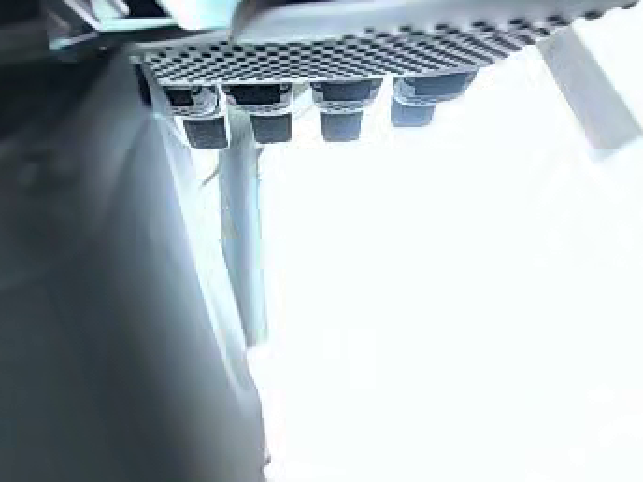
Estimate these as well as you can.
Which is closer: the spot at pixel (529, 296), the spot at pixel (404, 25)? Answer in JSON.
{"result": "spot at pixel (404, 25)"}
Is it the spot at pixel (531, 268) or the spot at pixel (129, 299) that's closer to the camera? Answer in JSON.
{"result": "spot at pixel (129, 299)"}
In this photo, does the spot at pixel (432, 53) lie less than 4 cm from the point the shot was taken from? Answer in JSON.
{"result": false}
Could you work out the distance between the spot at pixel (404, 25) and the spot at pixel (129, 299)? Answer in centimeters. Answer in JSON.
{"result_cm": 4.1}
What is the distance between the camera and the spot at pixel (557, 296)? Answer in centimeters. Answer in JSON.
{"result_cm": 88.5}
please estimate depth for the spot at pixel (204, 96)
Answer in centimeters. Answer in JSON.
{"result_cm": 11.6}
